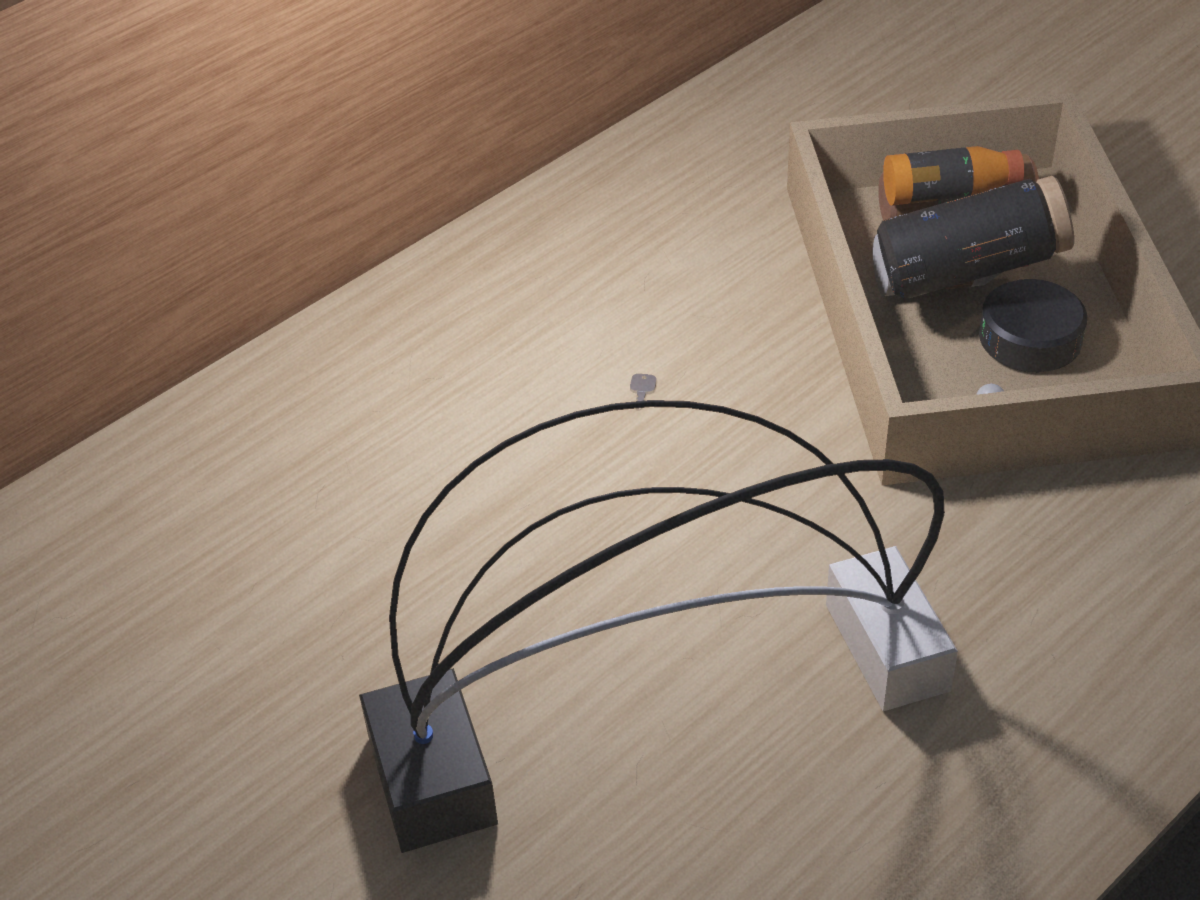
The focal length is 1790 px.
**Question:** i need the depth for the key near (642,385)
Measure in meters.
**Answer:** 1.48

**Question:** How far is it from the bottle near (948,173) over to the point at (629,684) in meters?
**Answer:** 0.55

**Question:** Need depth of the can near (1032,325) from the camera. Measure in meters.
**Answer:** 1.47

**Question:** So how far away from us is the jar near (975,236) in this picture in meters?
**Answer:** 1.44

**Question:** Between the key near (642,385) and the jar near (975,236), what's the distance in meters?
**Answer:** 0.29

